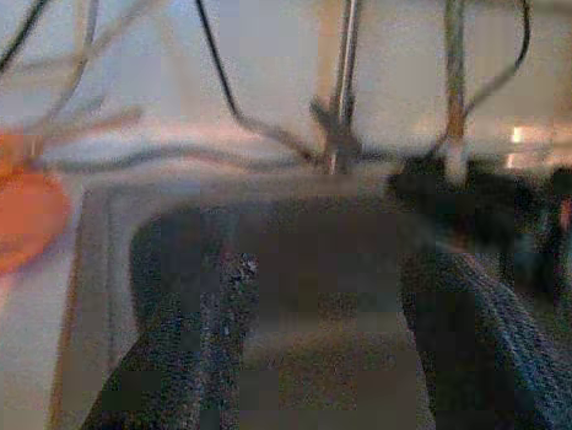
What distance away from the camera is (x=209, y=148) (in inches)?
21.17

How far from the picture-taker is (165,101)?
0.52 meters

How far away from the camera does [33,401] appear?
0.19 m

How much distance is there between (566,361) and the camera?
2.51 inches

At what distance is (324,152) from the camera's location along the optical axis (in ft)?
1.82

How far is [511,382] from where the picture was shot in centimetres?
6.2

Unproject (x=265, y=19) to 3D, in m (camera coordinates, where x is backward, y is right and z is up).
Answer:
(-0.522, -0.021, 0.205)

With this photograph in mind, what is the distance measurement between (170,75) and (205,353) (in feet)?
1.58

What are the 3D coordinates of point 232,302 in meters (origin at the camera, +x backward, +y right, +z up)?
(-0.085, -0.009, -0.015)

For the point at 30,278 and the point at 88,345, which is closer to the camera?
the point at 88,345

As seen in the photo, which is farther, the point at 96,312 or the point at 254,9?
the point at 254,9

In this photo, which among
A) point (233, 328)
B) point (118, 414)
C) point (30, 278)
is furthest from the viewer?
point (30, 278)

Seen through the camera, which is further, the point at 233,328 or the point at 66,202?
the point at 66,202

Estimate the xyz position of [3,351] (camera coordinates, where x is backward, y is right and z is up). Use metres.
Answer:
(-0.221, -0.130, -0.063)

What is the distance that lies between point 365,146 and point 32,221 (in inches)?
15.55

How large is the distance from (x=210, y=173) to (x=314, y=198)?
0.367ft

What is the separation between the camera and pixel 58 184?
39.6 cm

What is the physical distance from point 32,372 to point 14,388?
1.1 centimetres

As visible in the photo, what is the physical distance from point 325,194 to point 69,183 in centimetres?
24.6

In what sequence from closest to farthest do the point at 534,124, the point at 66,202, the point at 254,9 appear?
1. the point at 66,202
2. the point at 254,9
3. the point at 534,124

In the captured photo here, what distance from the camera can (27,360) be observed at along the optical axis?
21.7 centimetres

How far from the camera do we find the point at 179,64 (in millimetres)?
506

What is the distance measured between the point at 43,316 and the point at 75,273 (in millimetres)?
50
